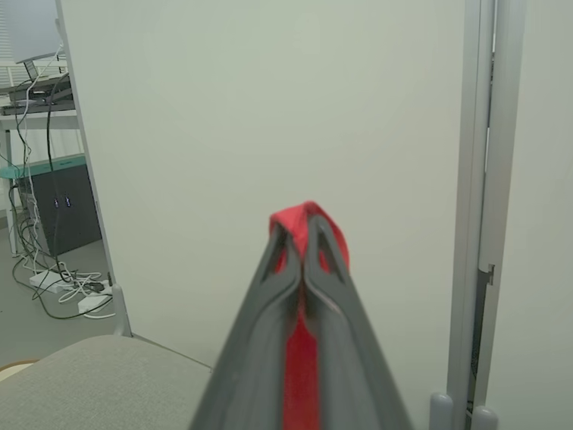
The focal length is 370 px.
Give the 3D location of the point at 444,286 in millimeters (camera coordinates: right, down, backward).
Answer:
(254, 114, -584)

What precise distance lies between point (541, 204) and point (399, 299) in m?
0.27

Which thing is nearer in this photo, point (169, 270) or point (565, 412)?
point (565, 412)

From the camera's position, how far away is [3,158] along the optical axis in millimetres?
1896

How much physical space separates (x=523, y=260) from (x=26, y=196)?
2185 mm

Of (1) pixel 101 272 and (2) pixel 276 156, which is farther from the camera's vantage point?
(1) pixel 101 272

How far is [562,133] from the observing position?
17.12 inches

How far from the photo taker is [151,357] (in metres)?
0.64

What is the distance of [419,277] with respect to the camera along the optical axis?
1.981ft

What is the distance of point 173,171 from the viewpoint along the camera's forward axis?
2.867 ft

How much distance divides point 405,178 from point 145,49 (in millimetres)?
626

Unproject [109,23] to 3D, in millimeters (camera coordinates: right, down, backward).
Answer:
(-403, -439, -852)

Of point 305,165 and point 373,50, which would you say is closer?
point 373,50

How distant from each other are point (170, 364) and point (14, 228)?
188.5 cm

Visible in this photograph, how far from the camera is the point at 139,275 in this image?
3.587ft

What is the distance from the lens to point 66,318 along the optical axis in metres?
1.50

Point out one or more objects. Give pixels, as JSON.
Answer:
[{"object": "red cloth", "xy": [302, 392]}]

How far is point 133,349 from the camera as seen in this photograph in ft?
2.19
